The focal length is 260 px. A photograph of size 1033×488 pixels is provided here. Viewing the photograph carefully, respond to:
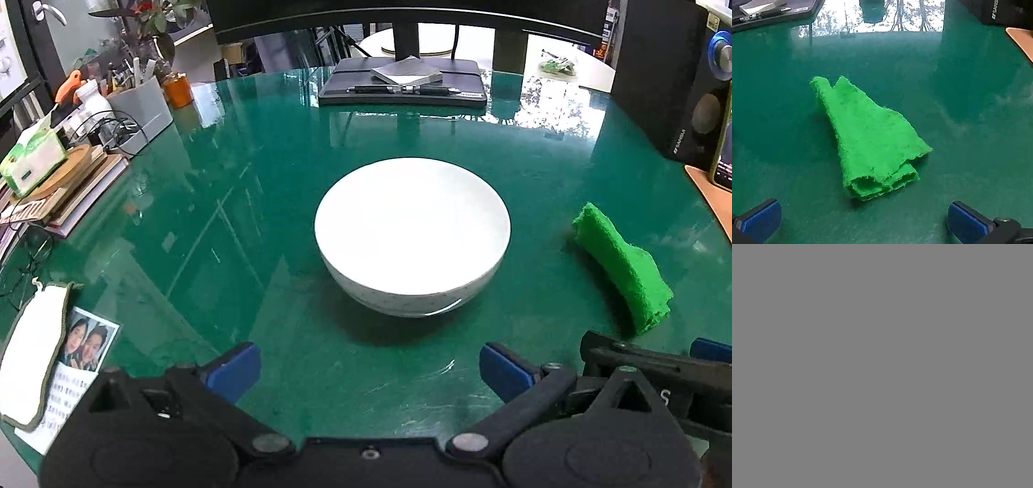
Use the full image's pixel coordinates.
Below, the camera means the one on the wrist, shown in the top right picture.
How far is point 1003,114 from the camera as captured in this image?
0.722 feet

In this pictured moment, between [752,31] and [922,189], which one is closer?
[922,189]

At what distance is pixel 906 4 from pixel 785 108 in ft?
0.940

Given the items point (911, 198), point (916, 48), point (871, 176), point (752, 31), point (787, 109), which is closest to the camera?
point (871, 176)

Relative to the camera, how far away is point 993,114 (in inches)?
8.64

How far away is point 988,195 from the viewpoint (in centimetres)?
16.5

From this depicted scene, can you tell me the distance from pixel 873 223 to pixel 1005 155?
11.7 centimetres

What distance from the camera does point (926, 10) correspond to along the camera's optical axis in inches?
14.96

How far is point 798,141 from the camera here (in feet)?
0.664

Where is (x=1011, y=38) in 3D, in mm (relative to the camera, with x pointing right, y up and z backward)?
(186, 124, -324)

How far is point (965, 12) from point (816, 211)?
377 mm

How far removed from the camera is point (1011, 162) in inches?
7.22

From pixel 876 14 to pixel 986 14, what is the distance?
0.548 feet

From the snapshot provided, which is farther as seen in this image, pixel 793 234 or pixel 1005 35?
pixel 1005 35

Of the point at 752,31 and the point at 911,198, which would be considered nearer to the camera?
the point at 911,198

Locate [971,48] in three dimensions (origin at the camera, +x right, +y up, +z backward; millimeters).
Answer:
(112, 93, -300)

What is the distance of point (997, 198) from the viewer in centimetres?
16.3

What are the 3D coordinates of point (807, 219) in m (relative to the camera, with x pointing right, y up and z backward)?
(-0.050, -0.064, -0.156)

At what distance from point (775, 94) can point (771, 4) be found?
247mm

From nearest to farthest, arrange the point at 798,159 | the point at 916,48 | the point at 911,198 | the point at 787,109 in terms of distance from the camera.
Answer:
the point at 911,198 → the point at 798,159 → the point at 787,109 → the point at 916,48

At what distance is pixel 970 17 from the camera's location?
14.50 inches

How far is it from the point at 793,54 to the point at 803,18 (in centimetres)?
11.7

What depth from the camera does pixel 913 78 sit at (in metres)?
0.256
